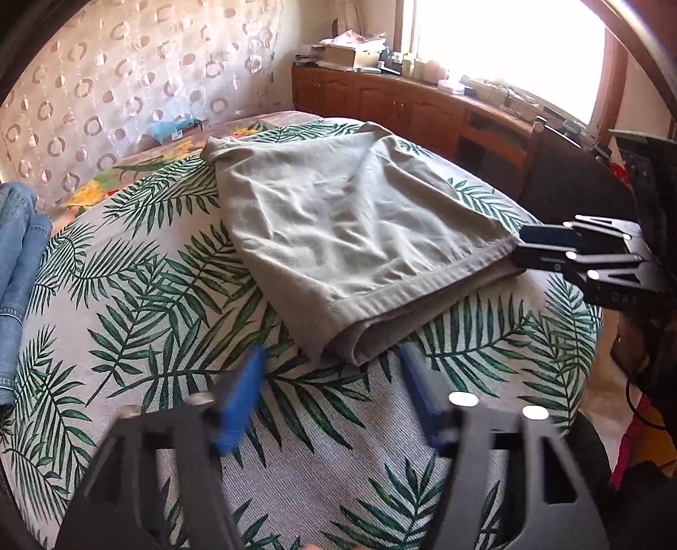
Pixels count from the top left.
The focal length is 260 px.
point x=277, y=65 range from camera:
146.2 cm
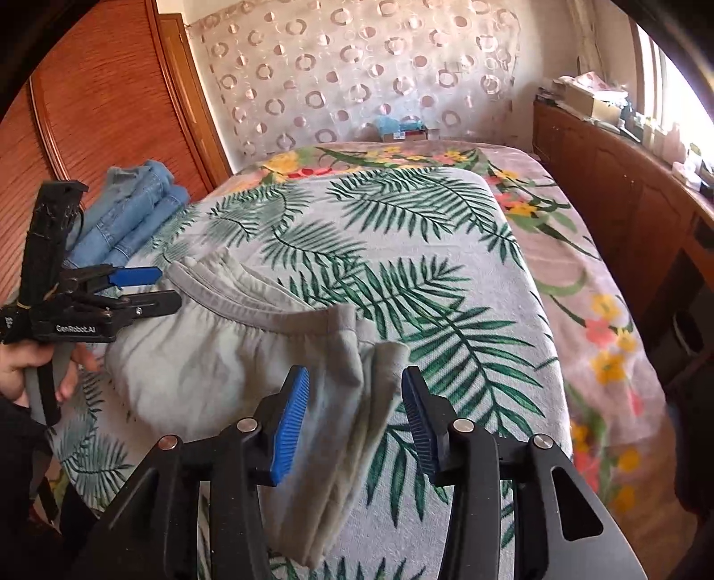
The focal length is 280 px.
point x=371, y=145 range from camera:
122.1 cm
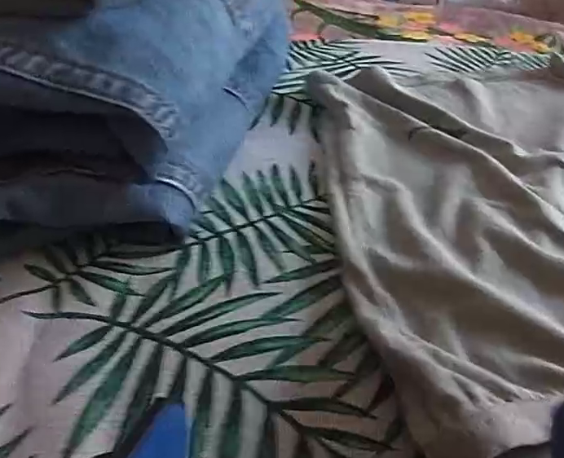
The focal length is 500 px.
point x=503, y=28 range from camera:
121.3 cm
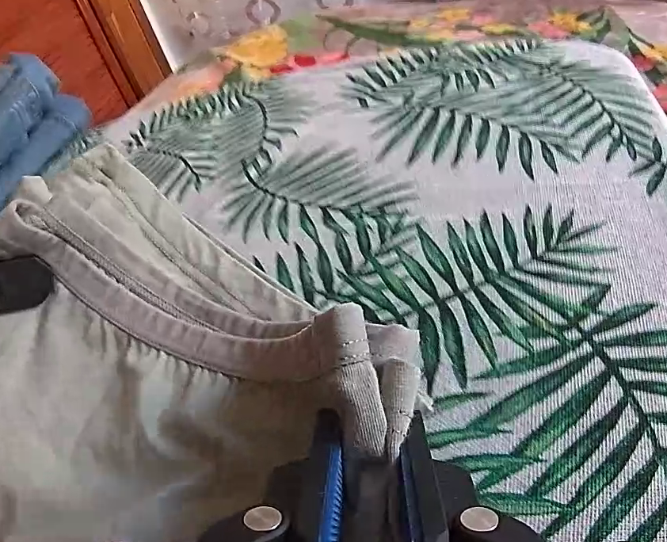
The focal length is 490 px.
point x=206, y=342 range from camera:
15.8 cm
